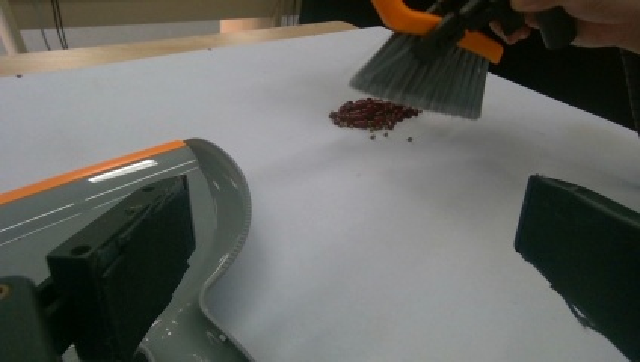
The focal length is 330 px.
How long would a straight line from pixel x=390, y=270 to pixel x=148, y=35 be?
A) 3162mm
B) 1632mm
B
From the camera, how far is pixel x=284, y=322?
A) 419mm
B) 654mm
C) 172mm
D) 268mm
C
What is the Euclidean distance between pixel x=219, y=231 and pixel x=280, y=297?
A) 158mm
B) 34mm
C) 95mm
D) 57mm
D
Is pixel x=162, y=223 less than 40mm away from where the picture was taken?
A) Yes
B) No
B
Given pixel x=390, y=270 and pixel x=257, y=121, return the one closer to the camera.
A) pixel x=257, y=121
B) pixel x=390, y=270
B
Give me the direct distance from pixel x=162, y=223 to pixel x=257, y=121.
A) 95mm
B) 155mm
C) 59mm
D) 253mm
D
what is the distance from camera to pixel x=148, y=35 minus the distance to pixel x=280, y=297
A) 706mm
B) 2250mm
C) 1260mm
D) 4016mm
C
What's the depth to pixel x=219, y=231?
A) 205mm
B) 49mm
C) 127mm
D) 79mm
A
